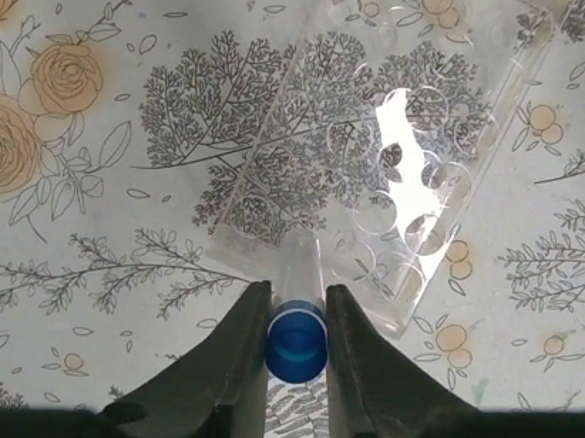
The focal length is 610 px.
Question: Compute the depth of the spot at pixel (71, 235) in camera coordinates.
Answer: about 245 mm

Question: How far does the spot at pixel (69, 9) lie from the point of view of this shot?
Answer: about 229 mm

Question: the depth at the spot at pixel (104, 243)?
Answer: about 246 mm

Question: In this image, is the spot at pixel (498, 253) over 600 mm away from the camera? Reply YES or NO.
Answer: NO

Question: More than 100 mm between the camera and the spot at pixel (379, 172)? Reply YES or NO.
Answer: YES

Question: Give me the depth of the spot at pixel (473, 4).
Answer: about 225 mm

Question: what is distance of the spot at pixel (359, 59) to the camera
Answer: about 229 mm

